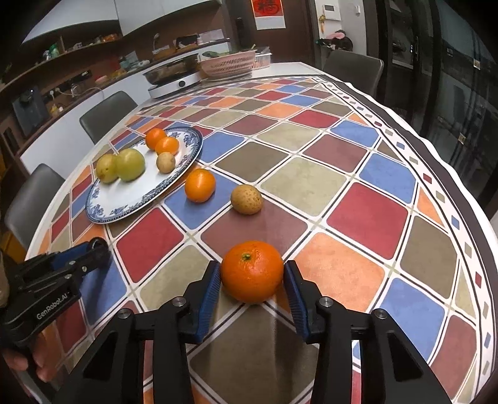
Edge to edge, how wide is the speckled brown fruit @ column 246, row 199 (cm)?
~2.7 cm.
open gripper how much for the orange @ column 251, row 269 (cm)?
~3.8 cm.
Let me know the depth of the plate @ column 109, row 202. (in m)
~0.217 m.
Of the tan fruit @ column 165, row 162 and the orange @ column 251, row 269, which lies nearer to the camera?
The orange.
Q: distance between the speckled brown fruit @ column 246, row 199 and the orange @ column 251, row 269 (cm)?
~6.8 cm.
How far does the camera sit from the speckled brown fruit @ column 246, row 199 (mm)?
~157 mm.
